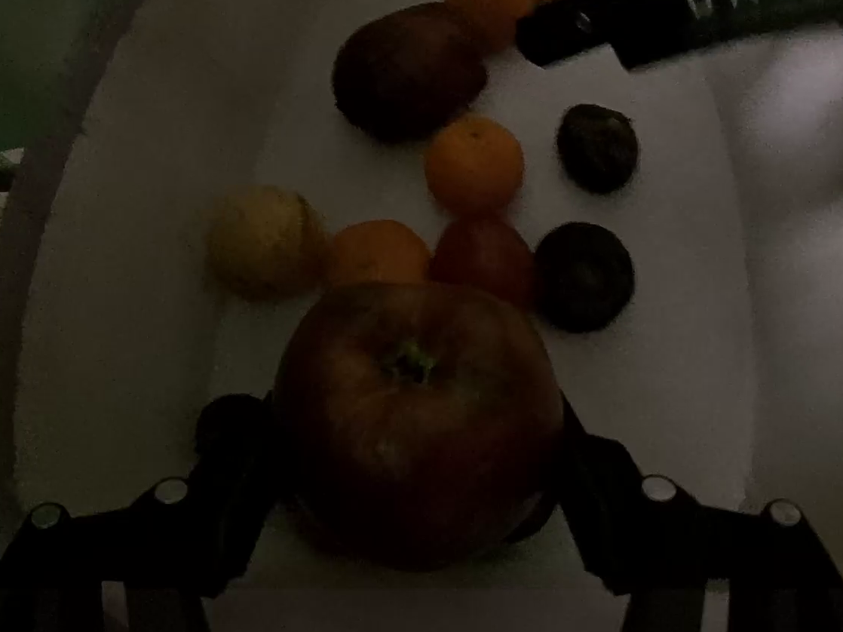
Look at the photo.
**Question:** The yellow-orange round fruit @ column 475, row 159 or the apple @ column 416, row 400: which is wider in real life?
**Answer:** apple

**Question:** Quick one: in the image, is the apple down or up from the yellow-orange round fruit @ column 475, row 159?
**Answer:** down

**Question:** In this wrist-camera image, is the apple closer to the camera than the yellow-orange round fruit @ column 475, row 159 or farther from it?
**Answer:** closer

